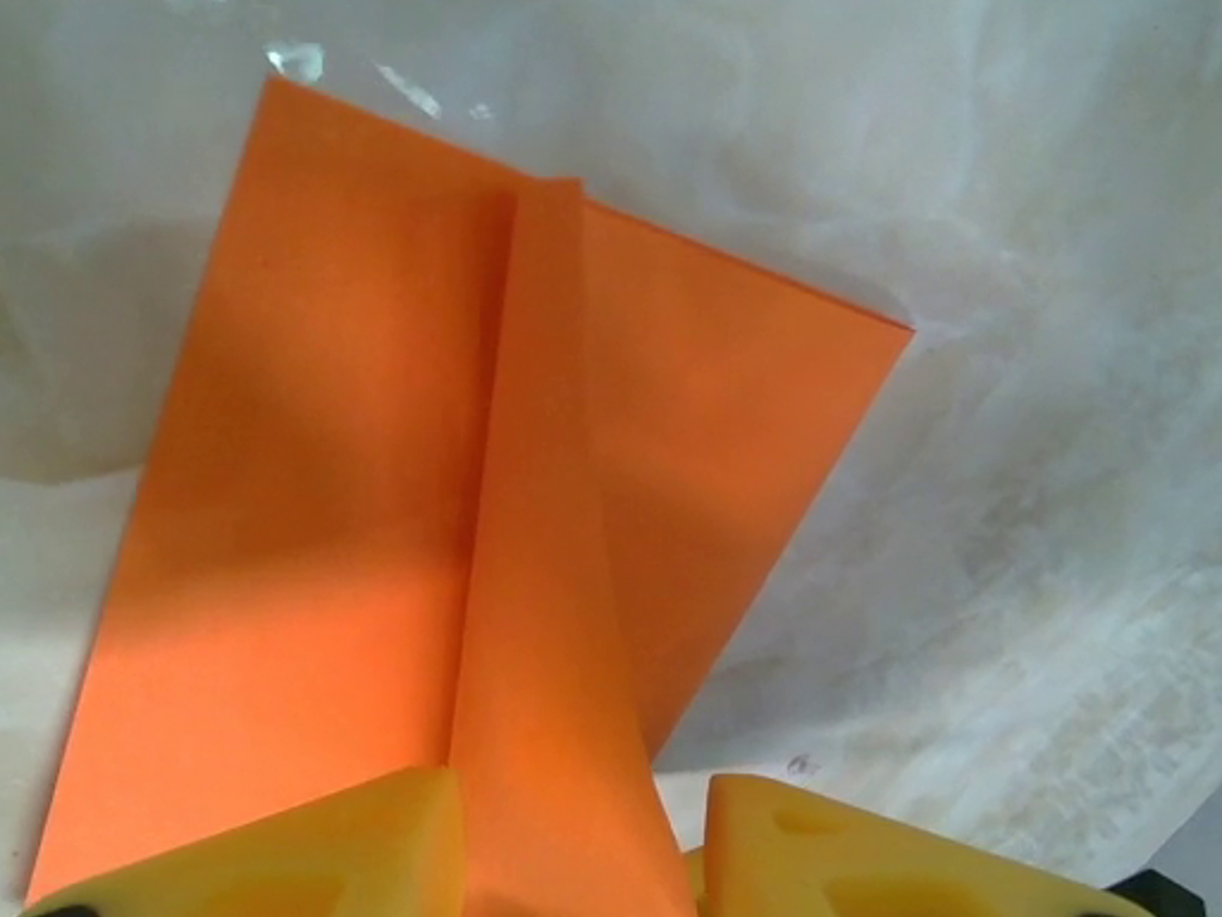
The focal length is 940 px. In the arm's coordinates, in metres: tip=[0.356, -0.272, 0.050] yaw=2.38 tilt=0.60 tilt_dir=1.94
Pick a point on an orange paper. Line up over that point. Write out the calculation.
Orange paper: at (495, 445)
Spot straight below the gripper: (517, 711)
Gap right in the image ≈ 0.006 m, after correcting for the viewing angle (in raw pixels, the point is left of the landing spot)
Gap up in the image ≈ 0.026 m
Image right, in the arm's axes = (cos(yaw), sin(yaw)) = (cos(2.38), sin(2.38)) = (-0.724, 0.690)
Image up, in the arm's axes = (-sin(yaw), cos(yaw)) = (-0.690, -0.724)
Move = gap right * image right + gap up * image up = 0.006 * (-0.724, 0.690) + 0.026 * (-0.690, -0.724) = (-0.022, -0.015) m
Goal = tip + move = (0.356, -0.272) + (-0.022, -0.015) = (0.334, -0.287) m
Distance to move = sqrt((-0.022)^2 + (-0.015)^2) = 0.027 m
Lined up before the move (within 0.02 m)? 0.027 >= 0.02, so no
